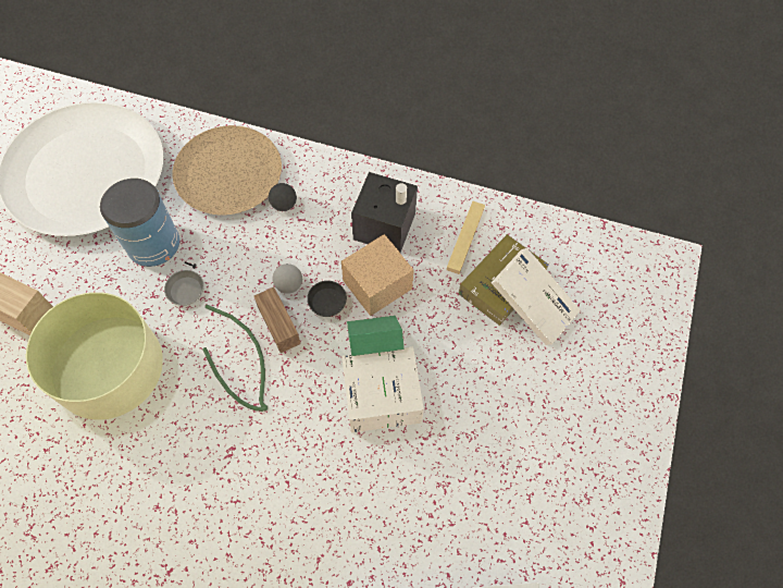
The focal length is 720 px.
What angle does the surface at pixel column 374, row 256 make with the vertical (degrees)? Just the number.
90
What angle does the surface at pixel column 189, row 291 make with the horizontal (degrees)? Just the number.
0
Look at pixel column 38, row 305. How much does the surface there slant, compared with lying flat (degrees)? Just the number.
90
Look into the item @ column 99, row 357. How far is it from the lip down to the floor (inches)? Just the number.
3
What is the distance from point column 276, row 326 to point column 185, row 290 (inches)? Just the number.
6
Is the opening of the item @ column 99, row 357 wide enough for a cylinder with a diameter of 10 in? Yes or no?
no
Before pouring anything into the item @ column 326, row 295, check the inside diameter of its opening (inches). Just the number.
2
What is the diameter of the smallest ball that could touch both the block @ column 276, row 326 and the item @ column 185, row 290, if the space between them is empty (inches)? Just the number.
3
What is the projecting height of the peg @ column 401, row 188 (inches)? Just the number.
1
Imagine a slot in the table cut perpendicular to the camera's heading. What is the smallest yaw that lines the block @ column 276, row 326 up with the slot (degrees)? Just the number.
62
